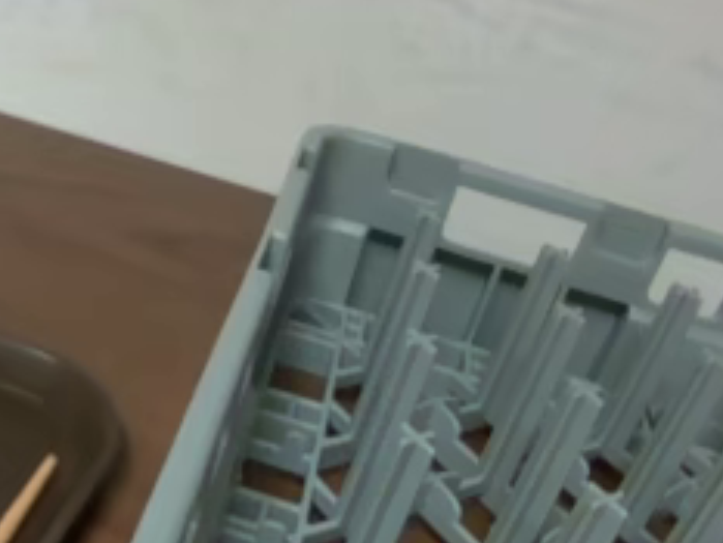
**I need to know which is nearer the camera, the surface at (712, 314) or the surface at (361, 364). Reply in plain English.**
Of the surface at (712, 314) and the surface at (361, 364), nearest the camera position is the surface at (361, 364).

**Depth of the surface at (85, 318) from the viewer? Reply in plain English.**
The camera depth at the surface at (85, 318) is 0.447 metres.

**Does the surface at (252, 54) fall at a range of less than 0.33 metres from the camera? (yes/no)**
no

